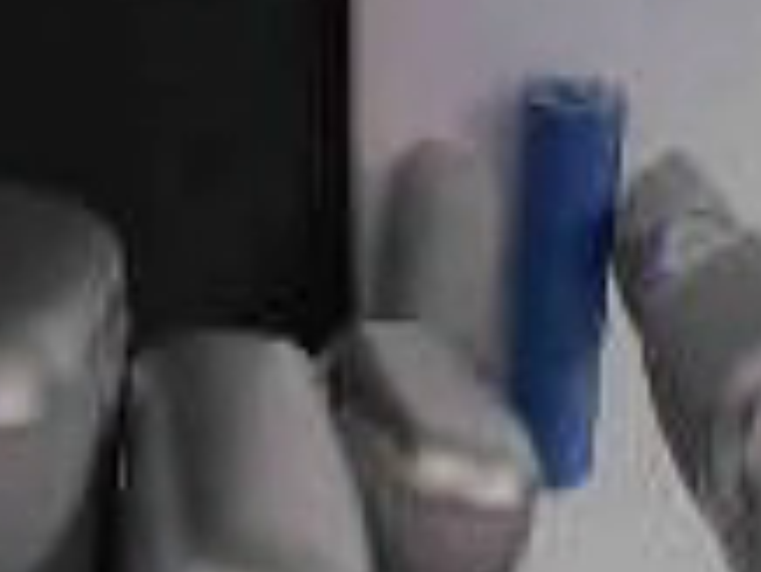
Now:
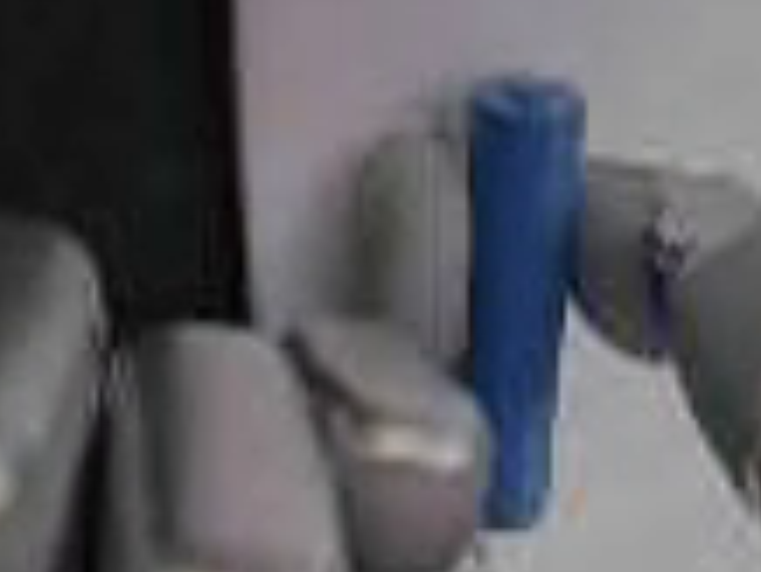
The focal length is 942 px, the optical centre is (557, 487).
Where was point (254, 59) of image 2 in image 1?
[374, 148]
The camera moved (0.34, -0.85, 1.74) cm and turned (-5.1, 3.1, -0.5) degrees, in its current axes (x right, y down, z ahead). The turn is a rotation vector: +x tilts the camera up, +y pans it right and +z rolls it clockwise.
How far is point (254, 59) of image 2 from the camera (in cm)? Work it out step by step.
Same point in image 1: (374, 148)
Lens distortion: too large to triangulate
Estimated depth ≈ 9.7 cm
